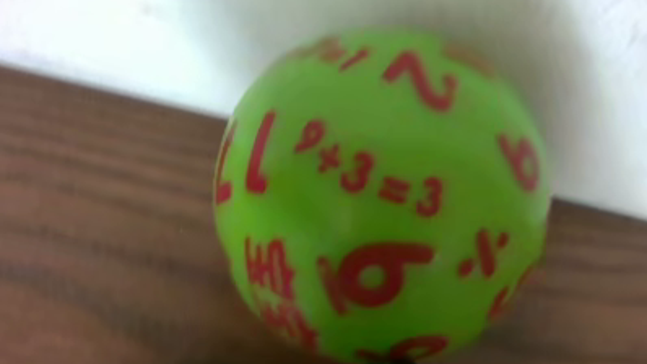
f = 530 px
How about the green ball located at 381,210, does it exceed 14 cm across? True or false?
False.
